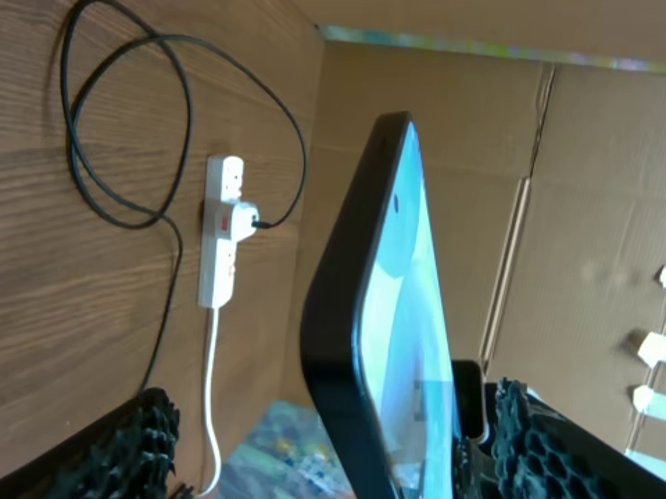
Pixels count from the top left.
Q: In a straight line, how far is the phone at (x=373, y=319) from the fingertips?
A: Close to 3.8 cm.
